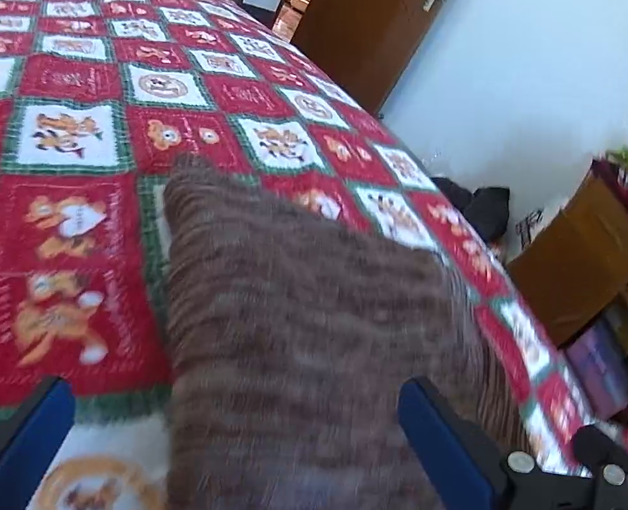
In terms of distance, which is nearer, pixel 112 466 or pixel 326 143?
pixel 112 466

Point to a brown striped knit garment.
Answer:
(310, 375)

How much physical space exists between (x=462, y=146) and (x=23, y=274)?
198.9 centimetres

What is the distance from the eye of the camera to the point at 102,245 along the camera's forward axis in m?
0.19

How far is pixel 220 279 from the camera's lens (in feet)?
0.53

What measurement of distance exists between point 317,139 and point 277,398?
31.0 cm

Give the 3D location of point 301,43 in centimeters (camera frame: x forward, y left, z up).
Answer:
(244.6, 2.3, 147.7)

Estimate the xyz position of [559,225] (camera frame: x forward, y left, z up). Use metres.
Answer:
(1.051, -0.784, 0.095)

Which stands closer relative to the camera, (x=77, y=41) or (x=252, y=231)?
(x=252, y=231)

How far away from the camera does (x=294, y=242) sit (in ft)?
0.67

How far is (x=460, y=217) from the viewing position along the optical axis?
1.468ft

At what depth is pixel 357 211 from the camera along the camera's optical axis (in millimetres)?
337

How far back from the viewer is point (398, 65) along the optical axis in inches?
76.58

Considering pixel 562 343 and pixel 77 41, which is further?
pixel 562 343

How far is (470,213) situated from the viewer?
56.45 inches

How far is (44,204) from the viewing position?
0.18m

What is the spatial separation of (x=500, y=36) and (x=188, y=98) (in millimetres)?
1864

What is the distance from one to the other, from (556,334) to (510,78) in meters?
1.19
